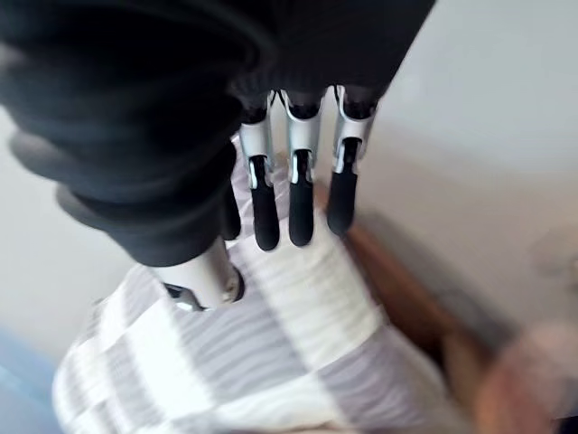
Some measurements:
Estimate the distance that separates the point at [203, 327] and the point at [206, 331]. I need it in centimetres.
0.8 centimetres
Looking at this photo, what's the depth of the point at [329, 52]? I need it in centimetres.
The point at [329, 52] sits about 7.3 centimetres away.
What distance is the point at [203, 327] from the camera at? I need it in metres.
The camera is 0.478 metres from the point at [203, 327].
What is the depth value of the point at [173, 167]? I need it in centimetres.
It's about 6.5 centimetres away.
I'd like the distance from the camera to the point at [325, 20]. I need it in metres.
It's roughly 0.063 metres from the lens.
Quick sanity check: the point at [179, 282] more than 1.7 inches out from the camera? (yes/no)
Yes
